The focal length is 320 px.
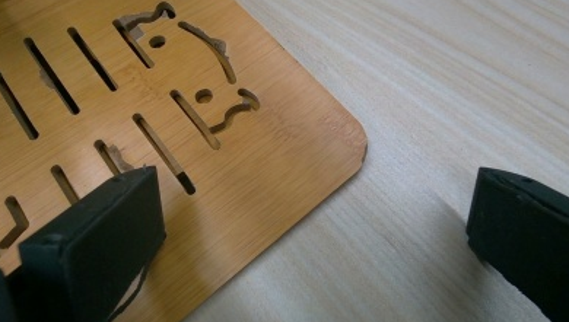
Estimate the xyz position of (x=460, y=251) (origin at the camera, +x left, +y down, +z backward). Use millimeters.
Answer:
(-53, 27, -96)

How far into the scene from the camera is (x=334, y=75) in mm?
130

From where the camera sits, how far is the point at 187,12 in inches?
4.67

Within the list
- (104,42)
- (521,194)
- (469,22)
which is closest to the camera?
(521,194)

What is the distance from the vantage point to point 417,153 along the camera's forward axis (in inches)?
4.37

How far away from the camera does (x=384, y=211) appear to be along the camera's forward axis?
0.338 ft

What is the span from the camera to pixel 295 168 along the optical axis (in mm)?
94

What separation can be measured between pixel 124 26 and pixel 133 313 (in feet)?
0.314

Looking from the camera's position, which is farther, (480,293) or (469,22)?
(469,22)

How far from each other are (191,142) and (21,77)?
6.3 cm

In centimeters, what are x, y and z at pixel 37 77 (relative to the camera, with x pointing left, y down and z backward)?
(8.2, -2.8, -10.5)

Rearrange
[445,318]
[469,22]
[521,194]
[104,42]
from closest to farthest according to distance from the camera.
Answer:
[521,194]
[445,318]
[104,42]
[469,22]

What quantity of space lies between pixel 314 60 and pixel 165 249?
94 millimetres

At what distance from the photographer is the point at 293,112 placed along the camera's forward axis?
100mm

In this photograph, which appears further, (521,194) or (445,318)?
(445,318)

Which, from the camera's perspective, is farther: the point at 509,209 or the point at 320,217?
the point at 320,217

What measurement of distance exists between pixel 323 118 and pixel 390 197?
0.114ft

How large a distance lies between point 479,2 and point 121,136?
0.160 metres

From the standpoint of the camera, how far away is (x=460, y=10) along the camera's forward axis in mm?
140

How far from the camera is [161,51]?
10.9 centimetres

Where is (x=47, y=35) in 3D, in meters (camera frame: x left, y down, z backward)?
(0.084, -0.045, -0.112)

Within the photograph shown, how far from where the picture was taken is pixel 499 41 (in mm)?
131

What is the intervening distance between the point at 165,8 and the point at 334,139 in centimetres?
8.5
